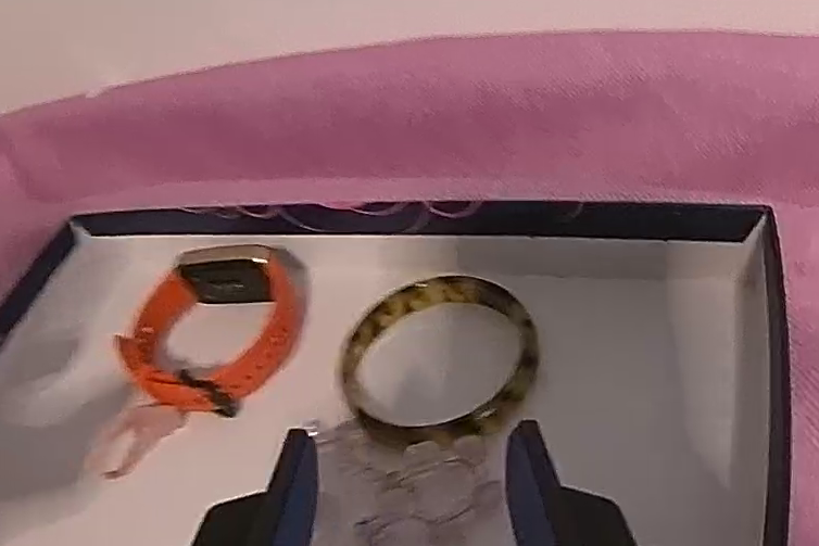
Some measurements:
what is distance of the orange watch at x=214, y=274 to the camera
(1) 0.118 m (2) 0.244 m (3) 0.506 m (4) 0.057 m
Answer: 2
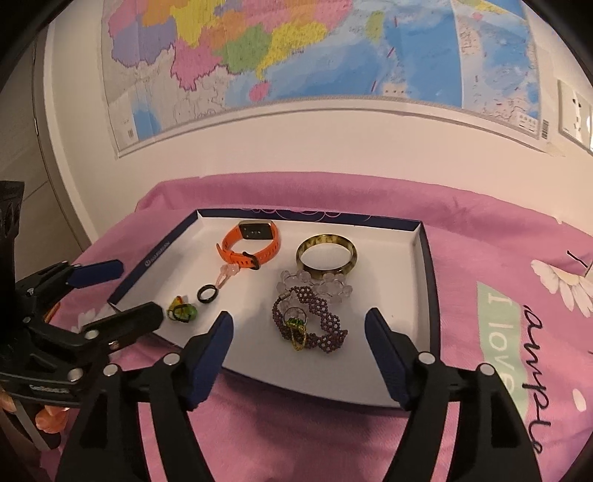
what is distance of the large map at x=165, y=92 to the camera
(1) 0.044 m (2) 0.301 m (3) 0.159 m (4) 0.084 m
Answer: 2
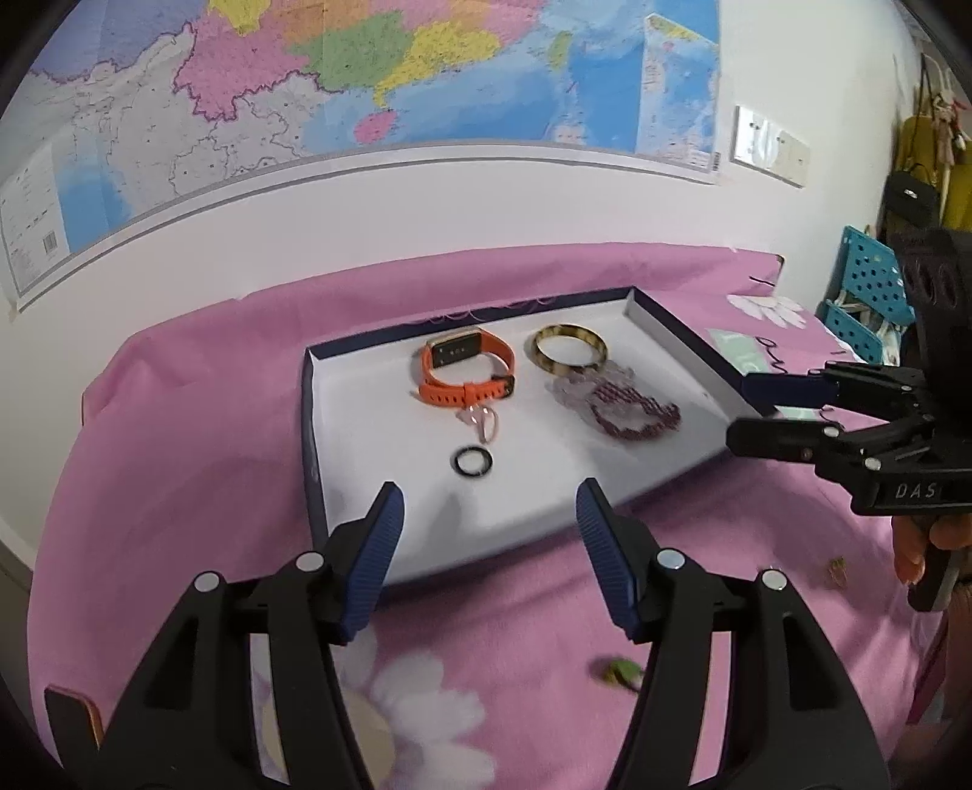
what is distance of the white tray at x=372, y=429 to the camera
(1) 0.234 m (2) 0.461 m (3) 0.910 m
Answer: 1
